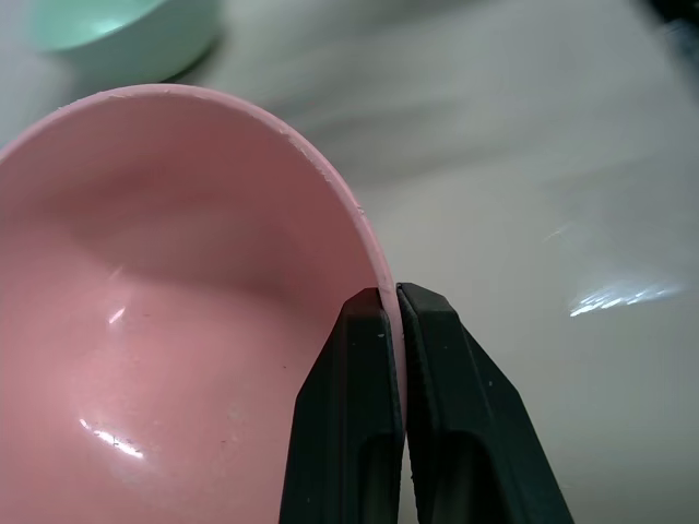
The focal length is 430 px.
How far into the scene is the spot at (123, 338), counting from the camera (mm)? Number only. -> 136
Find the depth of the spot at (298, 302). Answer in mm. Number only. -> 121
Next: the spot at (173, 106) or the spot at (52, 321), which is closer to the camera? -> spot at (173, 106)
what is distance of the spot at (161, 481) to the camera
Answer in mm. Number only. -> 126
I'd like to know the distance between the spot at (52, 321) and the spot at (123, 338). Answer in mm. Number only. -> 21
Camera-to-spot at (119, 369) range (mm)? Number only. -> 135
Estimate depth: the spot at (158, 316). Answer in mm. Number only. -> 135
